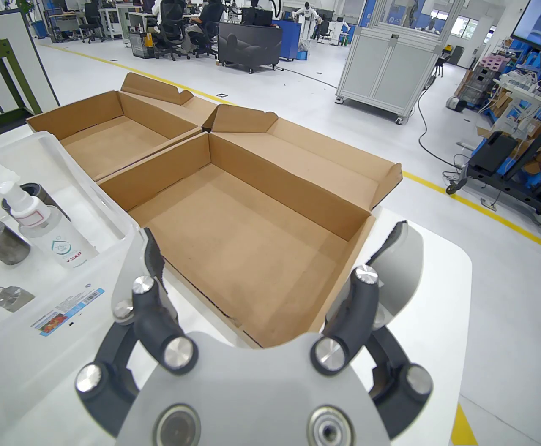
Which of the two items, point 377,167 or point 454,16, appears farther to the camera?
point 454,16

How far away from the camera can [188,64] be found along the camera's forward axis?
11.057ft

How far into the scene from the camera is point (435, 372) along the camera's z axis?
0.214 metres

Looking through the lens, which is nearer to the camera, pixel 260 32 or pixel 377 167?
pixel 377 167

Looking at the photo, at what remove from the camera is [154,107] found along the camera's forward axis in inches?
17.82

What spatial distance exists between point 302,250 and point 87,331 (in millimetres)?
284

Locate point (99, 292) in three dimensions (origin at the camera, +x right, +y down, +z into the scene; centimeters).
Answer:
(-16.4, 8.0, 20.2)

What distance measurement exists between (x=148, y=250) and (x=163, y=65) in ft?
13.999

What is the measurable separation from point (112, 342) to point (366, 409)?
0.288 ft

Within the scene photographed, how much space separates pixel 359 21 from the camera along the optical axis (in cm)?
510.2

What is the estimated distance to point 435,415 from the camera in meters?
0.186

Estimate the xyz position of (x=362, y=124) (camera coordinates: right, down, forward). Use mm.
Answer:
(1166, -1036, 2249)

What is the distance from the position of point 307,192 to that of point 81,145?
19.98 inches

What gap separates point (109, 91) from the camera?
49.5 centimetres

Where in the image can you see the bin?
(105, 211)

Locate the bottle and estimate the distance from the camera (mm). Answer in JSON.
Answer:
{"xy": [55, 237], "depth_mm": 211}

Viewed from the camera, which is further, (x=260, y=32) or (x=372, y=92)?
(x=260, y=32)

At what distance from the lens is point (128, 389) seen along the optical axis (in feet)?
0.220

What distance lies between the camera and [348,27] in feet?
18.363
